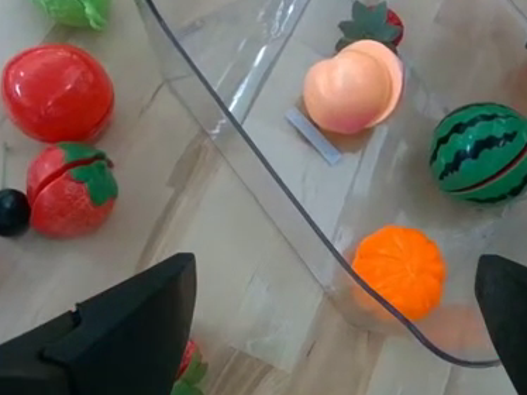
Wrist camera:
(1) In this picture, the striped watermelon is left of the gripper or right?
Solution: right
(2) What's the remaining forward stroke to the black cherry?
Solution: 11.2 centimetres
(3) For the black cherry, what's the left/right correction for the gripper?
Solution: 15.7 centimetres left
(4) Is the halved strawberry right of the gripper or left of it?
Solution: left
